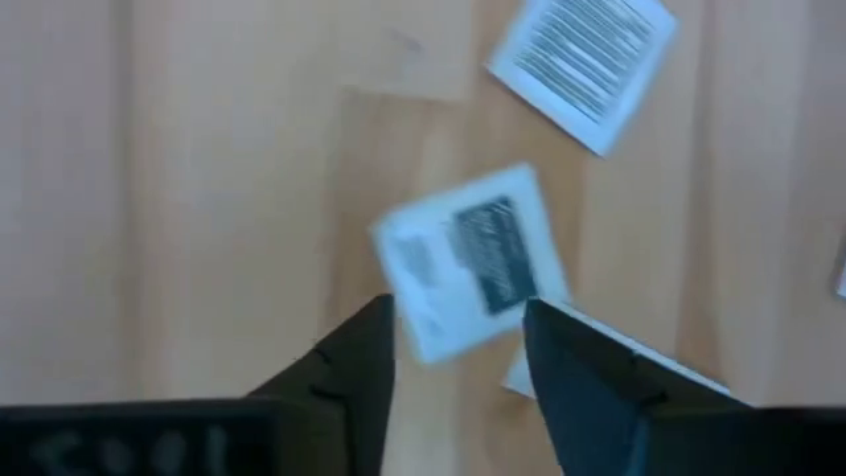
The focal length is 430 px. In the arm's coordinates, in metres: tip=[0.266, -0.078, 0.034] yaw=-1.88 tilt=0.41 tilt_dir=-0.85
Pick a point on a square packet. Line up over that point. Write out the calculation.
Square packet: at (471, 258)
Spot straight below the gripper: (436, 300)
Offset right in the picture ~ 0.011 m
Offset up in the picture ~ 0.014 m
Picture right, in the arm's axes = (cos(yaw), sin(yaw)) = (cos(-1.88), sin(-1.88)) = (-0.304, -0.953)
Picture up, in the arm's axes = (-sin(yaw), cos(yaw)) = (0.953, -0.304)
Move = offset right * picture right + offset up * picture up = 0.011 * (-0.304, -0.953) + 0.014 * (0.953, -0.304) = (0.010, -0.015) m
New position = tip + move = (0.266, -0.078) + (0.010, -0.015) = (0.276, -0.093) m
Distance to move = sqrt(0.010**2 + (-0.015)**2) = 0.018 m
Lined up to begin with (within 0.02 m)? 0.018 < 0.02, so yes
